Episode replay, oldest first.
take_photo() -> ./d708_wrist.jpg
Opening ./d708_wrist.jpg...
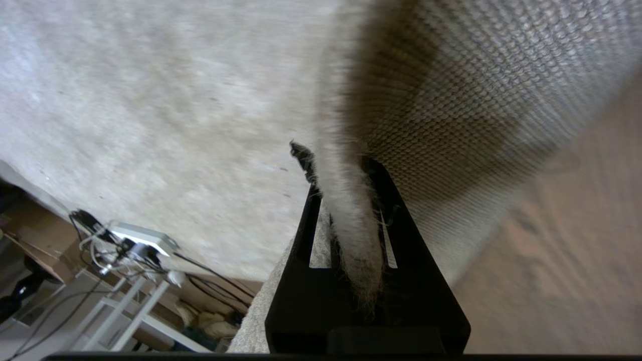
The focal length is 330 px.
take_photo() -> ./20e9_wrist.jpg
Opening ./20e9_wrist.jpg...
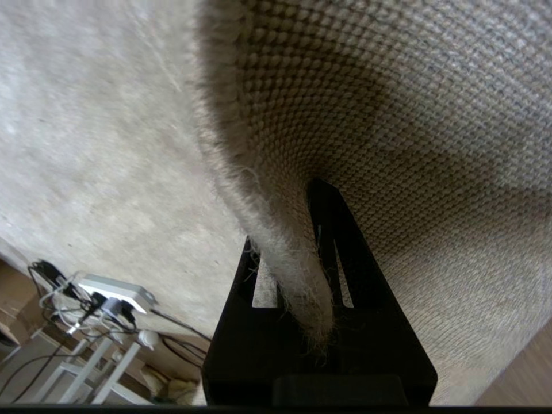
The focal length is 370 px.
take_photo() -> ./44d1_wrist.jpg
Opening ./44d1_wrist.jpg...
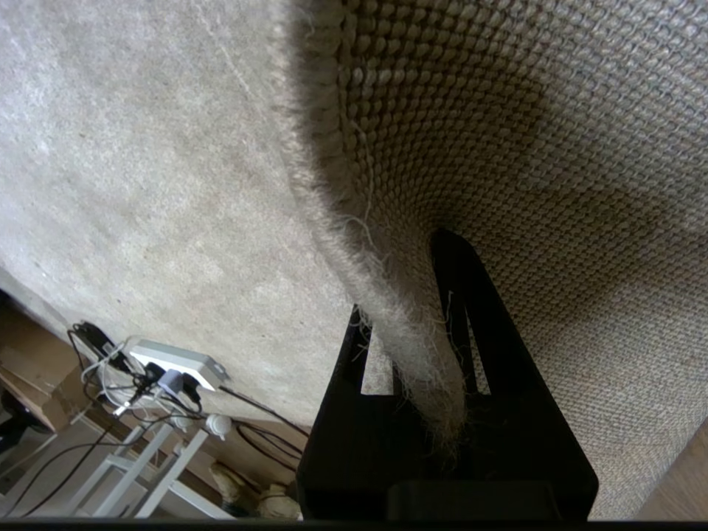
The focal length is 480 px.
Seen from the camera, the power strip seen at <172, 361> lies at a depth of 79.0 centimeters.
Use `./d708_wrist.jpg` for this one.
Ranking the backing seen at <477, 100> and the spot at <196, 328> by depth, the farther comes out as the spot at <196, 328>.
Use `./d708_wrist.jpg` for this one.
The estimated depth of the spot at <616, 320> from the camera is 32.7 centimeters.
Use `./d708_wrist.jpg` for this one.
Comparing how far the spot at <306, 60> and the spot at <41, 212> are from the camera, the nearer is the spot at <306, 60>.
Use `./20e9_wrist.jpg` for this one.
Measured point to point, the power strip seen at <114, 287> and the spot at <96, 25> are 59.5 centimeters apart.
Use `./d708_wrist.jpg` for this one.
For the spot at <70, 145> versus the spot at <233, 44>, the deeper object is the spot at <70, 145>.
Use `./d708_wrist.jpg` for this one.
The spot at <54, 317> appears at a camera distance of 154.3 centimeters.
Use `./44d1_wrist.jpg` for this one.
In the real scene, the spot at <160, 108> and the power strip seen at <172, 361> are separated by 51.9 centimeters, point to point.
